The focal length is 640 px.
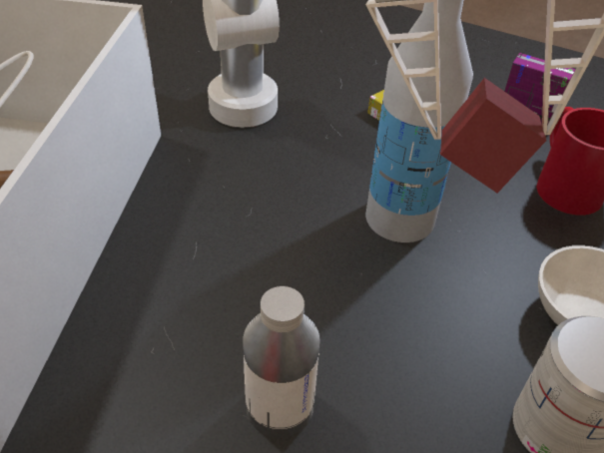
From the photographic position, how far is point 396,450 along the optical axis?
20.40 inches

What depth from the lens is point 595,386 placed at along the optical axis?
44.0 centimetres

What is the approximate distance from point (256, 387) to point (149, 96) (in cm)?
39.6

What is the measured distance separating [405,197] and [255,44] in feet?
0.88

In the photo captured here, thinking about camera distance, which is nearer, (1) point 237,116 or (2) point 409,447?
(2) point 409,447

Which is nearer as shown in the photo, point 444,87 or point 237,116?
point 444,87

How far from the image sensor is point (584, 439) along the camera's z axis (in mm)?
472

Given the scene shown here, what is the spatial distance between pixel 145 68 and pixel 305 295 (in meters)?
0.31

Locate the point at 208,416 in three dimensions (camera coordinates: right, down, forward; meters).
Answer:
(-0.077, 0.157, 0.533)

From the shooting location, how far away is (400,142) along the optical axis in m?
0.59

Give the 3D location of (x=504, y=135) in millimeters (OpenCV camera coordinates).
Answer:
(96, -43, 304)

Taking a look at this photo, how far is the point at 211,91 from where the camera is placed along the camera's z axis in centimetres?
80.7

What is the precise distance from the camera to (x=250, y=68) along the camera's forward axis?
0.77 metres

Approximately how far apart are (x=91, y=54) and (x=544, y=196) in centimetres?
53.6

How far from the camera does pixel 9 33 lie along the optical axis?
2.346ft

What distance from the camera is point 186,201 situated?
2.343 ft
